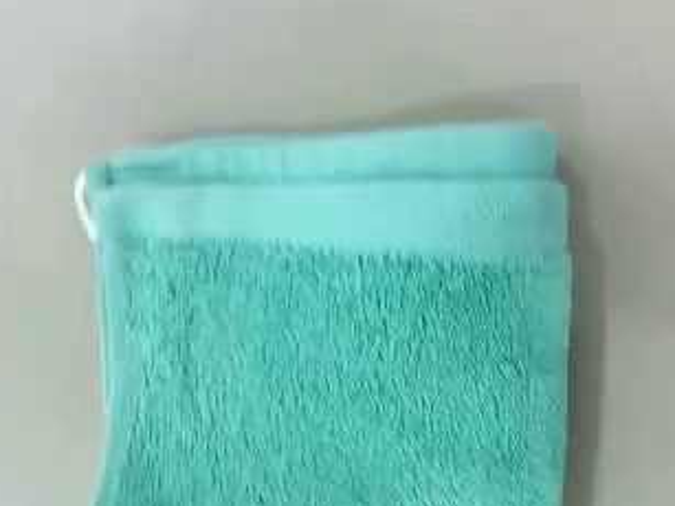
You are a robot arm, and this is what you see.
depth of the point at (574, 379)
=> approximately 21.6 centimeters
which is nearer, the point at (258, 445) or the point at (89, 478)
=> the point at (258, 445)
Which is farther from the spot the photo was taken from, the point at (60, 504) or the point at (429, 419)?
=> the point at (60, 504)
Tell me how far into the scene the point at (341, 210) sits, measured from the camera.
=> approximately 23.6 centimeters
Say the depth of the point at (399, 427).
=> approximately 22.8 centimeters
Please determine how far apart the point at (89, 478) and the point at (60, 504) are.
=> approximately 2.8 centimeters
